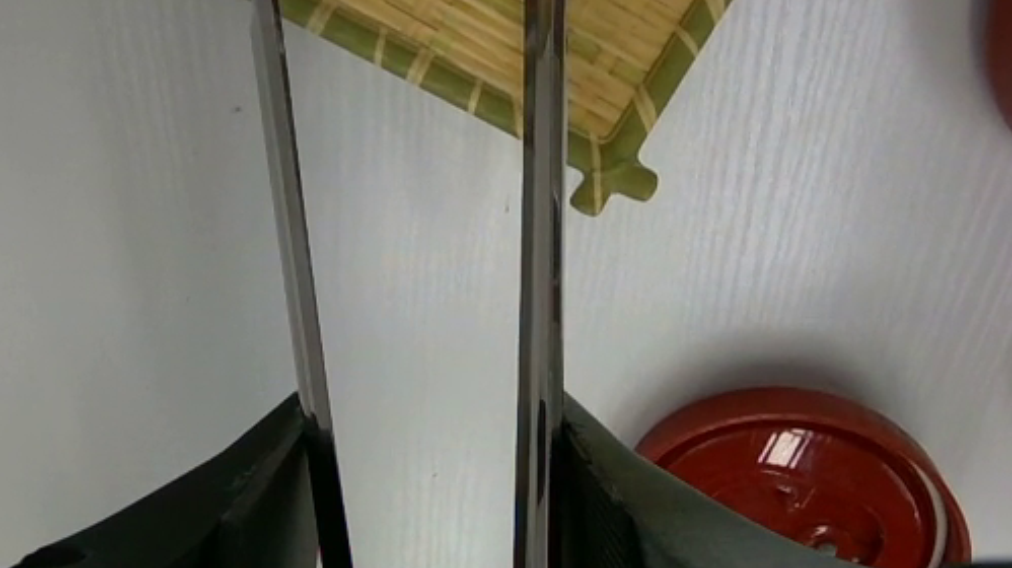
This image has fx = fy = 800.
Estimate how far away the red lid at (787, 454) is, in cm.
25.8
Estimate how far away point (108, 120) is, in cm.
23.7
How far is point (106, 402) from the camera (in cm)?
28.9
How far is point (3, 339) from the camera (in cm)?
27.6
